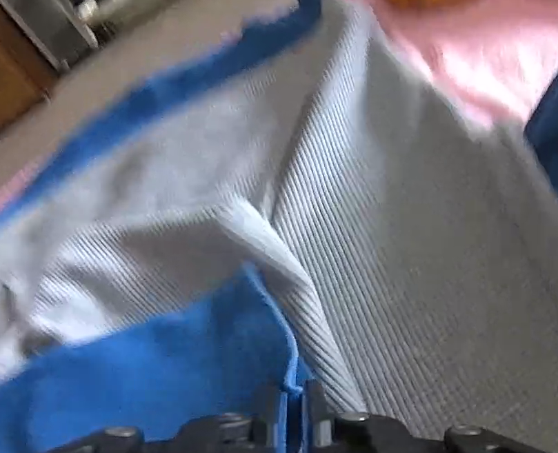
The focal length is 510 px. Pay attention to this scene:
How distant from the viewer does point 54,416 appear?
217mm

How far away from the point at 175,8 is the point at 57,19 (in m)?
0.542

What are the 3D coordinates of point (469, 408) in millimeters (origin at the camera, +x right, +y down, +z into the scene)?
(66, 62, 160)

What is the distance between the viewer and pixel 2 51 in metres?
1.879

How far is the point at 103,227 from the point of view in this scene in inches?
11.56

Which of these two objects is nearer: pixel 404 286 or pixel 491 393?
pixel 491 393

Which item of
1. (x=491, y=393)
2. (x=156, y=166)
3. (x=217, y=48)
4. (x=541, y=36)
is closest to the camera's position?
(x=491, y=393)

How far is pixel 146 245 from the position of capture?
272mm

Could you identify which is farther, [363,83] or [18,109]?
[18,109]

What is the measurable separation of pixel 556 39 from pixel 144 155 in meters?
0.294

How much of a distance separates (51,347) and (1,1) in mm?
2233

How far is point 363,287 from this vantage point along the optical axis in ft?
0.703

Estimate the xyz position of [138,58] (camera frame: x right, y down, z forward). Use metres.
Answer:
(-0.528, -0.635, 1.807)

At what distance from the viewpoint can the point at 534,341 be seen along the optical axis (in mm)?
160

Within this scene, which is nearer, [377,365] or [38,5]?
[377,365]

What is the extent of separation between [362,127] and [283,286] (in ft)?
0.366

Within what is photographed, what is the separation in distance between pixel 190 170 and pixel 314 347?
0.580ft

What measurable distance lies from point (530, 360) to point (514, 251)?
0.044m

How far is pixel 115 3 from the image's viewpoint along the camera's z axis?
2.019 metres

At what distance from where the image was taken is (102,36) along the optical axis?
2140mm

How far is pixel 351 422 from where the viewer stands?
0.094 m

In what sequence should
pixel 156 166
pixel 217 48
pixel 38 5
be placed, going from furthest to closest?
pixel 38 5 > pixel 217 48 > pixel 156 166

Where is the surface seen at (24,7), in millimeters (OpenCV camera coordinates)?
(-1119, -985, 1914)
